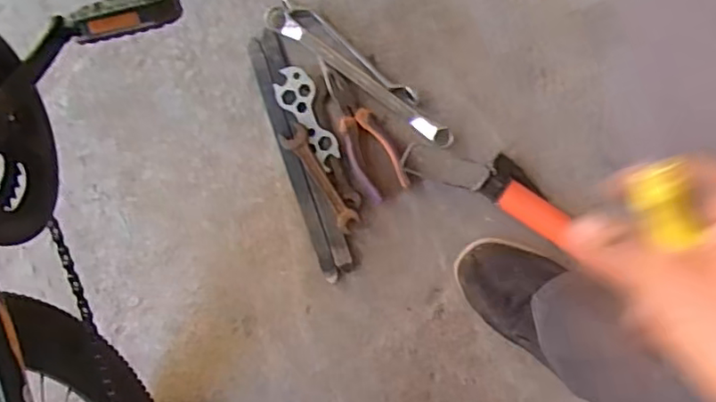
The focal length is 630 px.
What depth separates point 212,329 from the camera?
2.385ft

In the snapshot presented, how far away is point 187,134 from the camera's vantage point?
709 millimetres

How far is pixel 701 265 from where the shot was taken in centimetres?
23.9

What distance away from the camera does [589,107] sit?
69.7cm

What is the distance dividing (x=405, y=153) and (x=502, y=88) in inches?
5.24

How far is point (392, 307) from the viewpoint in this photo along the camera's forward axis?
72.7 centimetres

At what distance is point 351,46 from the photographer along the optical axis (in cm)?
69.6

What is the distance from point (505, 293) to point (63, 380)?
17.52 inches

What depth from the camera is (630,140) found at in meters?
0.69

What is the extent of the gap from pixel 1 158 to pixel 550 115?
0.54 metres

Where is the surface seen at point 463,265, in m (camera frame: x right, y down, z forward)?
(0.117, 0.072, 0.700)

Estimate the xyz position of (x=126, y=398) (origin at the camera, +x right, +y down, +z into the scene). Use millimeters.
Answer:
(-240, 205, 653)

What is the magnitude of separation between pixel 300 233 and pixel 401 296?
0.14 meters

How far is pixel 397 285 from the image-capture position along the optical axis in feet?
2.38

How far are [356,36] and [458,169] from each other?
18.6 cm

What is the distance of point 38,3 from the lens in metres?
0.68

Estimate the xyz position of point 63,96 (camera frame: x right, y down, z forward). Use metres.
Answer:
(-0.327, -0.116, 0.701)

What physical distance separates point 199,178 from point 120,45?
16.6cm
